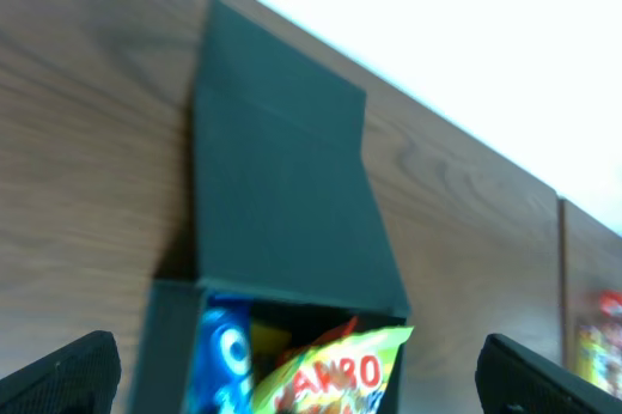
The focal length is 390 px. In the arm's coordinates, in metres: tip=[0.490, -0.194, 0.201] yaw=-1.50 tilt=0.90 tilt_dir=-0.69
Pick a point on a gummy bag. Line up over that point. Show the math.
Gummy bag: at (328, 384)
Spot straight below the gripper: (84, 300)
Offset right in the image ~ 0.137 m
Offset up in the image ~ -0.057 m
Image right, in the arm's axes = (cos(yaw), sin(yaw)) = (cos(-1.50), sin(-1.50)) = (0.071, -0.997)
Image up, in the arm's axes = (-sin(yaw), cos(yaw)) = (0.997, 0.071)
Move = offset right * image right + offset up * image up = 0.137 * (0.071, -0.997) + (-0.057) * (0.997, 0.071) = (-0.047, -0.141) m
New position = tip + move = (0.490, -0.194) + (-0.047, -0.141) = (0.443, -0.335) m
Length of the move = sqrt((-0.047)**2 + (-0.141)**2) = 0.149 m
Lined up to begin with (within 0.02 m)? 0.149 >= 0.02, so no
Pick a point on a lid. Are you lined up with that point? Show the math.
Lid: at (293, 244)
Spot straight below the gripper: (84, 300)
Offset right in the image ~ 0.120 m
Offset up in the image ~ 0.040 m
Image right, in the arm's axes = (cos(yaw), sin(yaw)) = (cos(-1.50), sin(-1.50)) = (0.071, -0.997)
Image up, in the arm's axes = (-sin(yaw), cos(yaw)) = (0.997, 0.071)
Move = offset right * image right + offset up * image up = 0.120 * (0.071, -0.997) + 0.040 * (0.997, 0.071) = (0.048, -0.117) m
New position = tip + move = (0.490, -0.194) + (0.048, -0.117) = (0.538, -0.311) m
Length of the move = sqrt(0.048**2 + (-0.117)**2) = 0.126 m
Lined up (within 0.02 m)? 0.126 >= 0.02, so no
